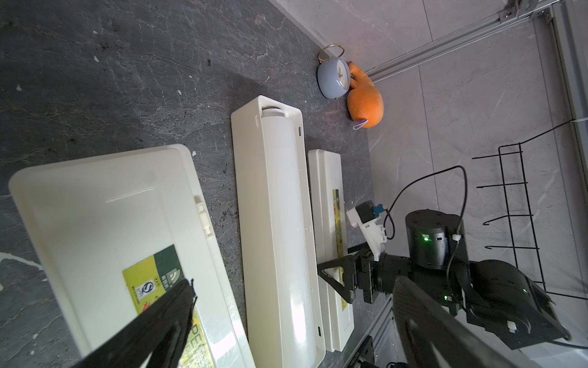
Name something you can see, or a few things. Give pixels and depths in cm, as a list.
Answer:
- dispenser [111, 216]: 11.7 cm

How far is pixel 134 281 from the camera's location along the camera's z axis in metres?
0.12

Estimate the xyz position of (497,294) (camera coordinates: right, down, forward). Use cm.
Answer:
(23.2, 12.6, 23.3)

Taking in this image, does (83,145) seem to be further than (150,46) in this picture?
No

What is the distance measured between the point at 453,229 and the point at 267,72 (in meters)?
0.36

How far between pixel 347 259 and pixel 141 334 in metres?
0.31

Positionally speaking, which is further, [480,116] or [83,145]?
[480,116]

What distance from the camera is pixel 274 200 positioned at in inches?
9.77

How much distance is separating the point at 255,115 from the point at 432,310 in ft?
0.78

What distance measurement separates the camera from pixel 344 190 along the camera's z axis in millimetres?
551

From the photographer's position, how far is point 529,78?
1.728 feet

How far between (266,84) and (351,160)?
34.3 centimetres

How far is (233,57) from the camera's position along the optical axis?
311mm

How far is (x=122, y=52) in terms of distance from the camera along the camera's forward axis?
204 mm

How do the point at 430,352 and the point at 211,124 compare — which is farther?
the point at 211,124

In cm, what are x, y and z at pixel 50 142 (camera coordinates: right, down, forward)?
(-19.2, -2.4, 16.2)

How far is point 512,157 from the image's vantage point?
1.784 feet

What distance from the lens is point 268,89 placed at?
0.36m
